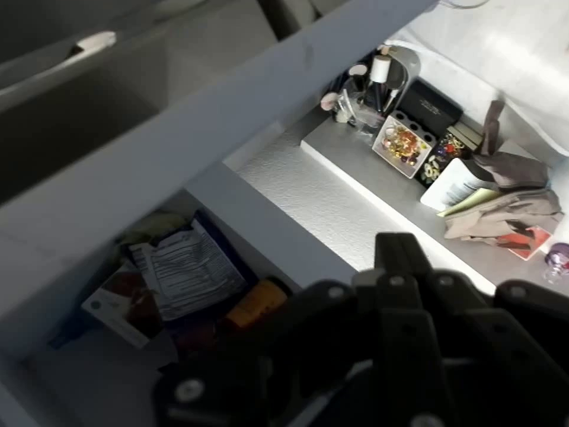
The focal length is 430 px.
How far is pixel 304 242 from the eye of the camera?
1.533 feet

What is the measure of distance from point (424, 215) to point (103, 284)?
62.0cm

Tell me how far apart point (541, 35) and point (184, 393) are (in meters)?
0.747

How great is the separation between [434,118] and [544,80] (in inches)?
7.55

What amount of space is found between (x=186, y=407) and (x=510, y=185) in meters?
0.712

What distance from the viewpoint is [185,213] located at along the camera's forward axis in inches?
19.89

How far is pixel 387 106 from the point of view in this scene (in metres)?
0.855

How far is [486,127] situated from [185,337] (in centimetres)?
60.8

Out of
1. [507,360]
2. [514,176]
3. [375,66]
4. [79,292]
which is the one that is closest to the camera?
[507,360]

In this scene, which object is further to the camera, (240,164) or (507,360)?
(240,164)

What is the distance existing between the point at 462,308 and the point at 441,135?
30.17 inches

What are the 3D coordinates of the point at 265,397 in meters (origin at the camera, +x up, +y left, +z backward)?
(-0.037, 0.004, -0.088)

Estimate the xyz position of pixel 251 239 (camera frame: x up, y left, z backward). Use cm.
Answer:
(-2.7, 3.4, -45.5)

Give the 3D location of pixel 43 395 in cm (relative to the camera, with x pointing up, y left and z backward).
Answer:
(-21.1, 27.8, -52.5)

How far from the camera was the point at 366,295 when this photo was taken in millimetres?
128

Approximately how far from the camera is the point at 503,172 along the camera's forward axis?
27.16 inches

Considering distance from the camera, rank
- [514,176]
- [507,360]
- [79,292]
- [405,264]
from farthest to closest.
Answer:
[514,176] > [79,292] > [405,264] > [507,360]

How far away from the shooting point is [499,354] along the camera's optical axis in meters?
0.087

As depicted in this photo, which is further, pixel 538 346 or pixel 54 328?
pixel 54 328

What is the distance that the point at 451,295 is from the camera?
117 mm

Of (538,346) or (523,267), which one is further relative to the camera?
(523,267)

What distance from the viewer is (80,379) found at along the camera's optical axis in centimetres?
57.3

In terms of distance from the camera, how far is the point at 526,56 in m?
0.664
